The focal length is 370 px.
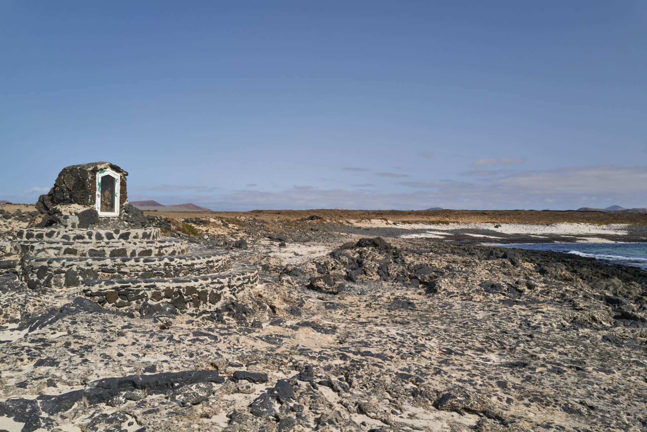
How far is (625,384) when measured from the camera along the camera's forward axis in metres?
8.02

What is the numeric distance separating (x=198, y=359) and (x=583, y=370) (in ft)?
28.8

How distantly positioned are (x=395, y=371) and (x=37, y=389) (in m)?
6.20

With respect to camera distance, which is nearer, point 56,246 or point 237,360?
point 237,360

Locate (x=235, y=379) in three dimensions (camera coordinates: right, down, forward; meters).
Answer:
(-1.56, 2.88, 6.47)

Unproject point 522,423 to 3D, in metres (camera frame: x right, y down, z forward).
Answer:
(3.34, 3.49, 6.16)

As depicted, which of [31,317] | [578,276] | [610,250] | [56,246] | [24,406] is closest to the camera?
[24,406]

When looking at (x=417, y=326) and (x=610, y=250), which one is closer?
(x=417, y=326)

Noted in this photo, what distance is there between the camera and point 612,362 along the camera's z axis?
9.18m

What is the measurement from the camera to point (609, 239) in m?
47.8

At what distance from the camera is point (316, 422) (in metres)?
5.63

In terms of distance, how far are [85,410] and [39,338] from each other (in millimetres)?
2650

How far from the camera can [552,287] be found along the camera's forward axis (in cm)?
1491

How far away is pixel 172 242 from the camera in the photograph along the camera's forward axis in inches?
469

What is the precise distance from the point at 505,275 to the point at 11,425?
16.7m

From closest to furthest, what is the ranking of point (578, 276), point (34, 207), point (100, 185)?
point (100, 185), point (578, 276), point (34, 207)

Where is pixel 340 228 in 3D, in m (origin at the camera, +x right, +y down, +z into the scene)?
(2.03, 1.49, 43.69)

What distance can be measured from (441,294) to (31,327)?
13.0 m

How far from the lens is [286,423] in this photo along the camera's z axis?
5.45 metres

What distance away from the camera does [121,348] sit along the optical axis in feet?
23.1

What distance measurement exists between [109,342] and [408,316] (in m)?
8.78

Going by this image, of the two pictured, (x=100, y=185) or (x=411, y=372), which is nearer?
(x=411, y=372)

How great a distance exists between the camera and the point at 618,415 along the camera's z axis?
22.1ft
